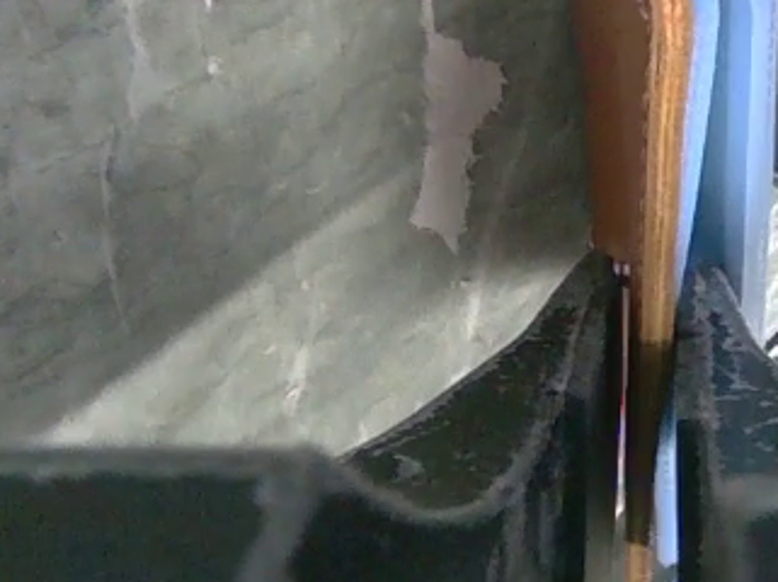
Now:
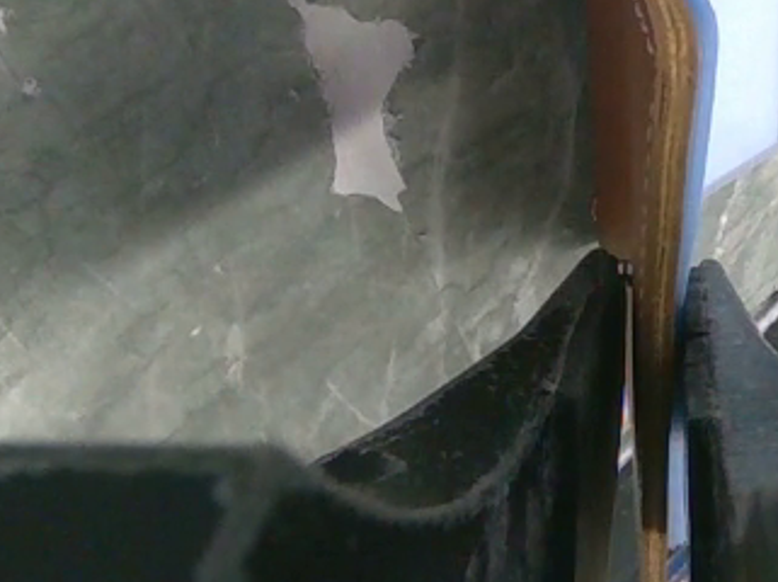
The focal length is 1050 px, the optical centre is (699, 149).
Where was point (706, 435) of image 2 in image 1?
on the gripper
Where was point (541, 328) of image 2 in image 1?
on the gripper
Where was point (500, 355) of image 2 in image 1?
on the gripper
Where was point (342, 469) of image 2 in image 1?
on the gripper
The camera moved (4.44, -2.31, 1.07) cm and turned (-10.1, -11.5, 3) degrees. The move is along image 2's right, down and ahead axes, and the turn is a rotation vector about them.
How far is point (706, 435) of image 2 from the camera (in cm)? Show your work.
Match in image 1: it moves with the camera, so can't triangulate
Depth: about 8.6 cm
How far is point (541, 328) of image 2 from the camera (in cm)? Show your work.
Match in image 1: it moves with the camera, so can't triangulate
Depth: about 11.2 cm
